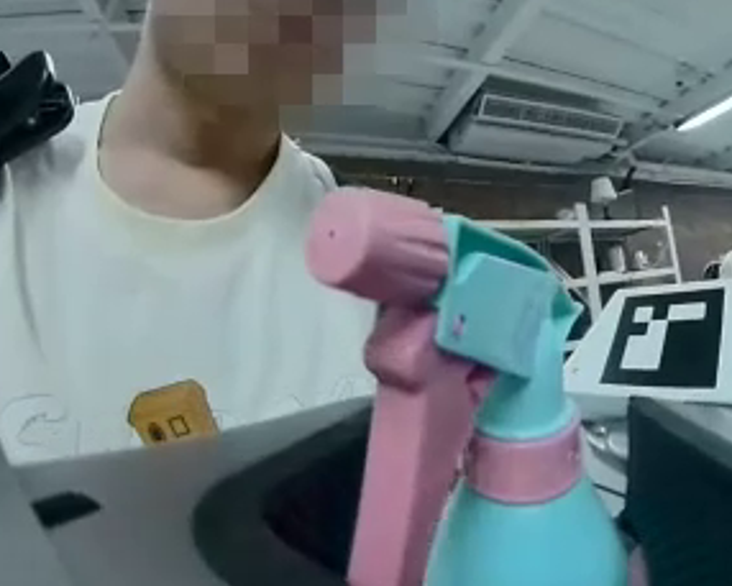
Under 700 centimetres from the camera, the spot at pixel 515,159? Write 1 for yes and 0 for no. 1
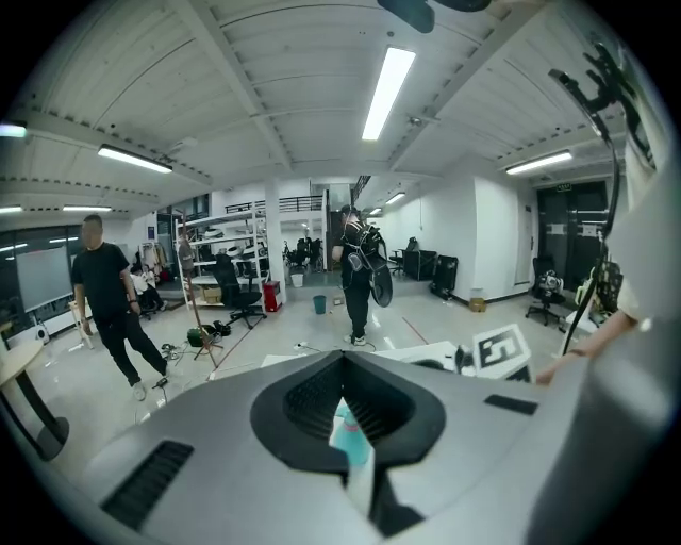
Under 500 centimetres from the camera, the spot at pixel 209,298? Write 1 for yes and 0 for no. 1
